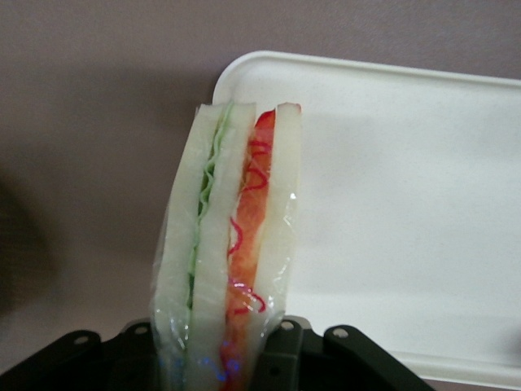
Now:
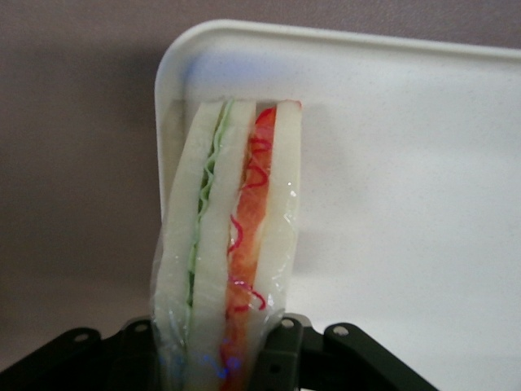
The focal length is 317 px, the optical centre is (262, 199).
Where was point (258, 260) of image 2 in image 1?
moved
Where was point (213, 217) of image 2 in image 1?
moved
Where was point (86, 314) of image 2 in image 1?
[140, 274]
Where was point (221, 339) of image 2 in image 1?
moved
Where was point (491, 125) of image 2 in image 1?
[455, 127]
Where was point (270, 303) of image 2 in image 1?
moved
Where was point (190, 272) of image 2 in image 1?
moved
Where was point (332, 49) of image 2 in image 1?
[339, 71]
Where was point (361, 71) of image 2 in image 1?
[360, 87]
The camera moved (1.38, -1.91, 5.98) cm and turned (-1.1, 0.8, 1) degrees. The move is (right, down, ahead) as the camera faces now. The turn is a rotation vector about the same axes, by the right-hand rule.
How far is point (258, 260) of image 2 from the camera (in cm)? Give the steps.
Same point in image 1: it moved, so can't triangulate
Depth by eye: about 10.7 cm
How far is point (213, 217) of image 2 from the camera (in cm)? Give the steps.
Same point in image 1: it moved, so can't triangulate
Depth by eye: about 11.1 cm
